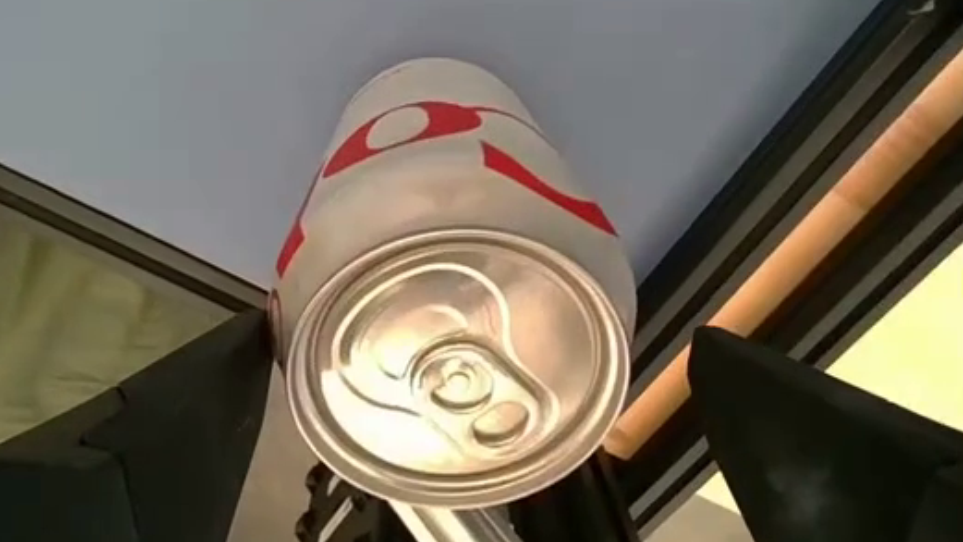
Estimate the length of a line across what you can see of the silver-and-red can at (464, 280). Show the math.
Actual span ≈ 6.2 cm
Edge pixels: (294, 416), (579, 189)
Span in pixels = √((579 − 294)² + (416 − 189)²) = 364 px
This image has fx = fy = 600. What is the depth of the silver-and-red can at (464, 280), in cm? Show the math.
Depth = focal length × actual span / span in pixels = 600 × 6.2 / 364 = 10.2 cm
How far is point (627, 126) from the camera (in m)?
0.192
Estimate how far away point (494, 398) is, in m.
0.099
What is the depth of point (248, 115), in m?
0.190
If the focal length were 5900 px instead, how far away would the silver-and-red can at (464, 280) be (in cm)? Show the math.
Depth = focal length × actual span / span in pixels = 5900 × 6.2 / 364 = 100.5 cm
